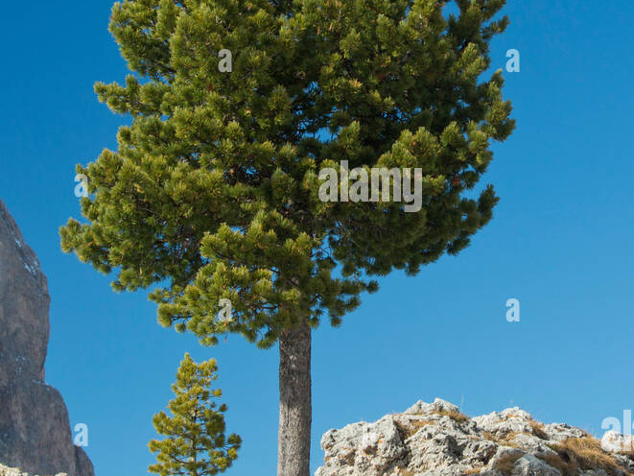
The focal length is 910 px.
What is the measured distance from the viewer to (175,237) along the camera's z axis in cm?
1869

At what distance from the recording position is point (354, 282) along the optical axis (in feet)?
59.7

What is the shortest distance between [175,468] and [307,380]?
94.3 ft

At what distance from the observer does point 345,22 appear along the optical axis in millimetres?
17885

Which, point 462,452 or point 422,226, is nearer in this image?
point 422,226

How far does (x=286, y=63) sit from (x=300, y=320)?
513 centimetres

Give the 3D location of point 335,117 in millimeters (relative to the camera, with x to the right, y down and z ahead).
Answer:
(371, -2441, 18366)

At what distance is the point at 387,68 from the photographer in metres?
17.9

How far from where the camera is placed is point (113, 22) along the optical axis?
65.5 feet

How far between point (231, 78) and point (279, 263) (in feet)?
11.9

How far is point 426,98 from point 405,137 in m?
2.38

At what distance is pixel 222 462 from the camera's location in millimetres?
46108

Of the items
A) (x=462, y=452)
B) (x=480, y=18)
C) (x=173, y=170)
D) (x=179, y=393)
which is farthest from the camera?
(x=179, y=393)

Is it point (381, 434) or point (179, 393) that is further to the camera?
point (179, 393)

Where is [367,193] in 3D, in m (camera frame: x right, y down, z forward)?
(0.98, -0.86, 17.43)

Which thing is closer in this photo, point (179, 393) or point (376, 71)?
point (376, 71)

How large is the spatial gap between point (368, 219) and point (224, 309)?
11.6ft

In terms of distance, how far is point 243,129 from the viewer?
17597mm

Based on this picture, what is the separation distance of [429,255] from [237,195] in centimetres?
472

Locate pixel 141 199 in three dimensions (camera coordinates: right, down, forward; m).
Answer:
(-3.42, -0.76, 17.94)

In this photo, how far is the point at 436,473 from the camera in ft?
74.0

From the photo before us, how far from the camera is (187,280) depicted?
756 inches

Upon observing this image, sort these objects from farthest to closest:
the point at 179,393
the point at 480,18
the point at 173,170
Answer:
the point at 179,393
the point at 480,18
the point at 173,170
